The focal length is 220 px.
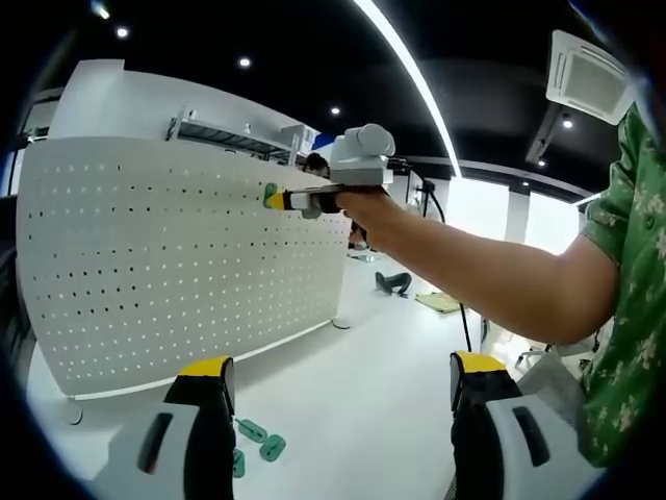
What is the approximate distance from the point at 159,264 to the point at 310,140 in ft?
10.108

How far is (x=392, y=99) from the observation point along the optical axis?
257.7 centimetres

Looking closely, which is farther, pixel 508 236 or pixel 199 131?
pixel 508 236

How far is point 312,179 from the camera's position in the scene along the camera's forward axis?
0.430m

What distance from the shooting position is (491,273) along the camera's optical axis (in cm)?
17.6

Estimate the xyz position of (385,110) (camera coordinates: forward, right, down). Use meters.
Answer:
(2.981, 0.767, -2.357)

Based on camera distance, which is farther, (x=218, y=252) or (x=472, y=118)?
(x=472, y=118)

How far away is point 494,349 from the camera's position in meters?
2.023

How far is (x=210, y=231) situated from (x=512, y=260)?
0.380 m

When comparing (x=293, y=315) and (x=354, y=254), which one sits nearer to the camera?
(x=293, y=315)

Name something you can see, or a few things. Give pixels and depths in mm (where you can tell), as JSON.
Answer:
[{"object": "white table", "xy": [354, 396], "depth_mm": 329}, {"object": "green hook", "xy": [270, 193]}, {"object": "pegboard", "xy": [156, 260], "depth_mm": 220}]

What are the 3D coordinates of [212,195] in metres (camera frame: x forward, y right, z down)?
(0.272, -0.181, -0.086)

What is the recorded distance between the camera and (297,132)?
2.667 metres

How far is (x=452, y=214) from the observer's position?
5123mm

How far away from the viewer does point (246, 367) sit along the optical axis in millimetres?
354

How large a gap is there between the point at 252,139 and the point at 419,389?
2.623m

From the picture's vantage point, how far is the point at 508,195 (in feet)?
13.775

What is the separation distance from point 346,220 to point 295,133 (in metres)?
2.528
